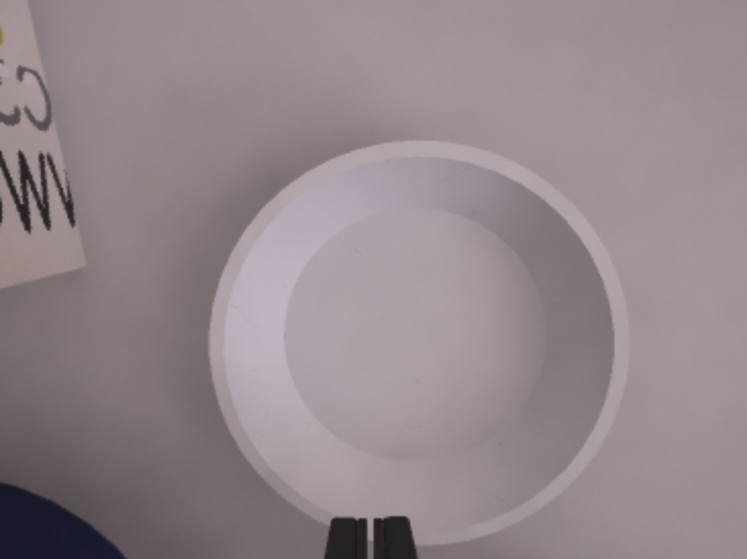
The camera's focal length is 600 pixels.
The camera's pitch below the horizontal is 81°.
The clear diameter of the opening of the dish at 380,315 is 7.7 cm.
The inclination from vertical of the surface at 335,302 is 90°.
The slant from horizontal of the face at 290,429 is 51°.
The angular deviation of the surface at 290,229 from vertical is 37°.
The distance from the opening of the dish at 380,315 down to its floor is 1.3 cm.
